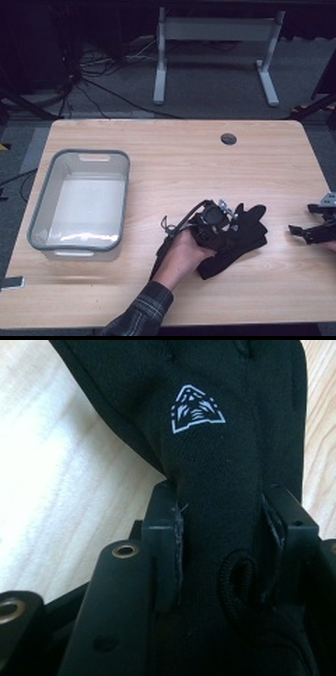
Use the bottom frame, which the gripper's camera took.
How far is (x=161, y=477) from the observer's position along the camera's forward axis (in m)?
0.136

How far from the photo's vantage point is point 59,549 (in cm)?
12.4

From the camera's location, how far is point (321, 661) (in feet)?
0.215

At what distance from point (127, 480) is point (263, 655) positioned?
8.7 cm

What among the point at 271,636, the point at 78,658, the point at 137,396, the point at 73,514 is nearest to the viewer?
the point at 78,658

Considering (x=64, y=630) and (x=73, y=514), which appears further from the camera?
(x=73, y=514)

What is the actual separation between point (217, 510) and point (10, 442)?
0.316 ft

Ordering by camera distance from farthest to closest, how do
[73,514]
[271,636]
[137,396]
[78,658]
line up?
[73,514] > [137,396] > [271,636] > [78,658]

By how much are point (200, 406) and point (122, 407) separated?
0.029 meters

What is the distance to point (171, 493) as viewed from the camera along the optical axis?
3.84 inches

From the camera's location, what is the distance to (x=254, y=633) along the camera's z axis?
0.079 m

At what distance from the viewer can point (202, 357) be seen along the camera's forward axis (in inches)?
3.95

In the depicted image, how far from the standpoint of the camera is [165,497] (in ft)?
0.311

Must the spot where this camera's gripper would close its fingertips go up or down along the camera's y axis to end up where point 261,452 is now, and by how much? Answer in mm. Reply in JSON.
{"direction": "up", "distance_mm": 22}

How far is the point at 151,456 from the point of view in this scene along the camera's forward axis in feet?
0.412

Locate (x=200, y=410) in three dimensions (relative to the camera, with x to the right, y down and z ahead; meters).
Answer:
(0.010, -0.030, 0.093)

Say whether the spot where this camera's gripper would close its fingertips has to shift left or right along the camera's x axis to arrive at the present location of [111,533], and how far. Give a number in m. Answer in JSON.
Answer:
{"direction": "left", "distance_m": 0.043}

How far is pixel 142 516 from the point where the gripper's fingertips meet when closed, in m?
0.037

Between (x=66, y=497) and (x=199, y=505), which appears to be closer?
(x=199, y=505)

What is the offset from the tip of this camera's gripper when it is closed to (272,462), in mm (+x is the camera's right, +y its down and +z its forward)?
(19, -19, 1)

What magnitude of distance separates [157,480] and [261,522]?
5.9cm

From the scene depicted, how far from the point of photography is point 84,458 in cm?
13.5

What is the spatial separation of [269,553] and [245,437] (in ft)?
0.118

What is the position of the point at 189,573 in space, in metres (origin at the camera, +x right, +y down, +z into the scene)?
(0.006, 0.018, 0.085)

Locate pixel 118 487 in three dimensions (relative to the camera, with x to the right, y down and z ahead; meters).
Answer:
(-0.021, -0.009, 0.133)

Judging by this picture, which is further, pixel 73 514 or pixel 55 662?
pixel 73 514
